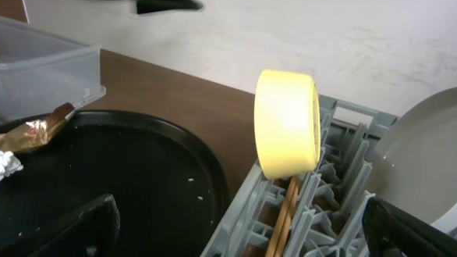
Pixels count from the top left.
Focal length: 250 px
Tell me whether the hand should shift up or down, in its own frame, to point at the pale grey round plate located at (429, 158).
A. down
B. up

A

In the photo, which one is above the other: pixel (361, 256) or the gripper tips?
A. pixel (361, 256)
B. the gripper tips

B

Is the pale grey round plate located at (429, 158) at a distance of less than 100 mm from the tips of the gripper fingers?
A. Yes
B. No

B

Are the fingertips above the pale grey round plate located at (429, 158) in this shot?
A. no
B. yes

A

